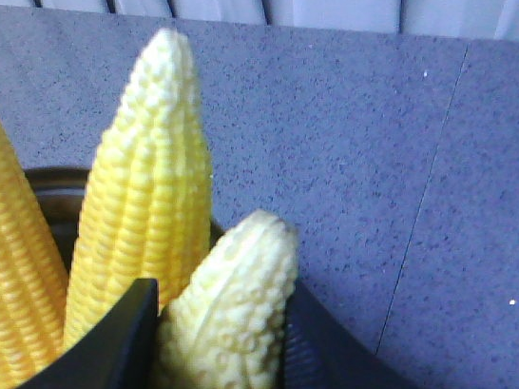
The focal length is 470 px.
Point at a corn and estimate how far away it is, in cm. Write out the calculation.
Pixel: (145, 210)
Endpoints: (87, 184), (210, 204)
Size in pixels = √((210 - 87)² + (204 - 184)²) = 125 px
Actual size ≈ 3.8 cm
Depth = focal length × actual size / size in pixels = 470 × 3.8 / 125 = 14.3 cm
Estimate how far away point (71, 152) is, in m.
0.441
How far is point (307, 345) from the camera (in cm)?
8.4
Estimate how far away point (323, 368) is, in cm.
7.7
